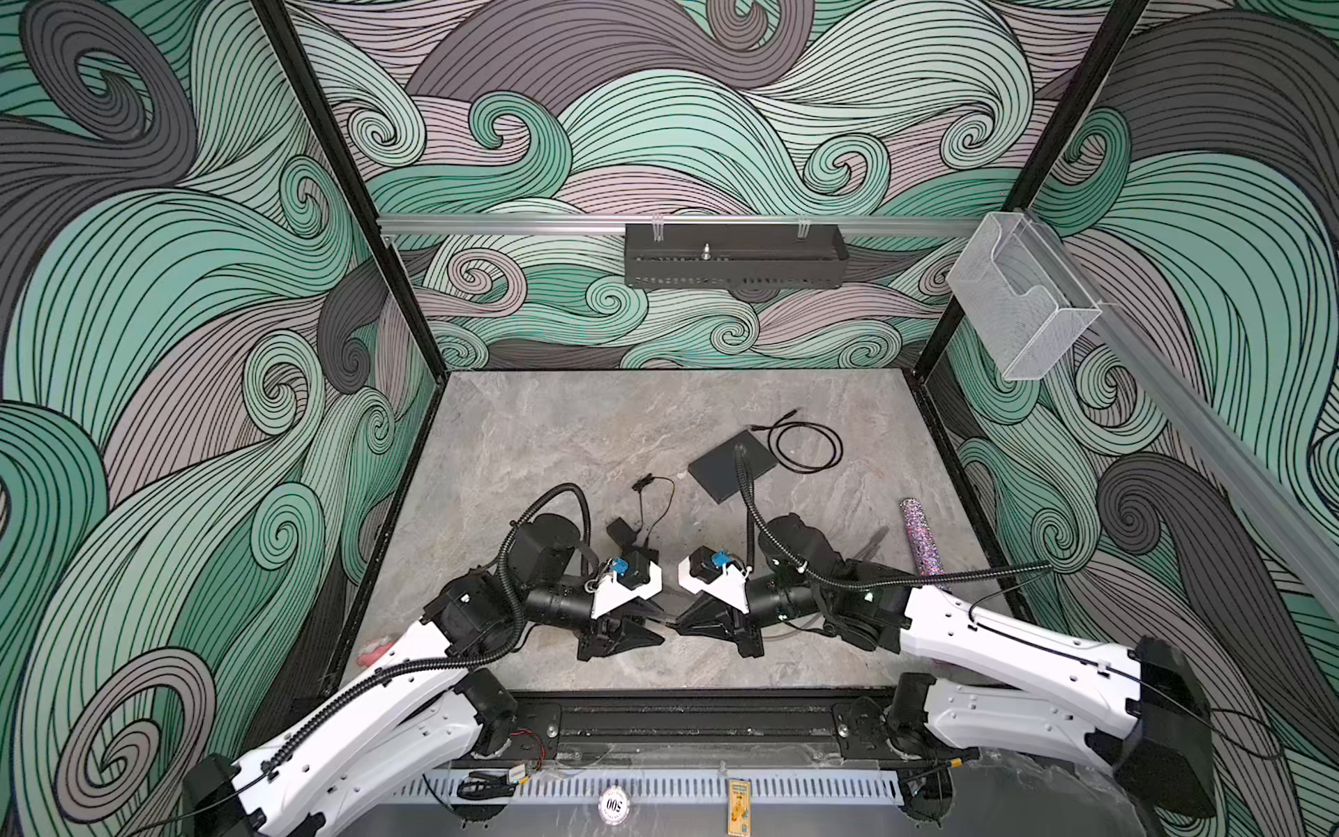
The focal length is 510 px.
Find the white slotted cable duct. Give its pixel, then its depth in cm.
(865, 783), 71.2 cm
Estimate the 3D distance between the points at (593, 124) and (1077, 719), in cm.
101.4
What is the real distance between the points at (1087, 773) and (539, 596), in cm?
79.9
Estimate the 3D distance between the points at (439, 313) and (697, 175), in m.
0.654
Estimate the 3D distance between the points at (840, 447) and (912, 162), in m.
0.562
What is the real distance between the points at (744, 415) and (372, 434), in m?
0.782
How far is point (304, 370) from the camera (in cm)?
81.5
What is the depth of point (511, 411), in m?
1.166
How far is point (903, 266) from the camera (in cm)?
108.1
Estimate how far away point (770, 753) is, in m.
0.734
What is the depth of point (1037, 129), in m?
0.864
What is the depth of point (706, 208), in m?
0.981
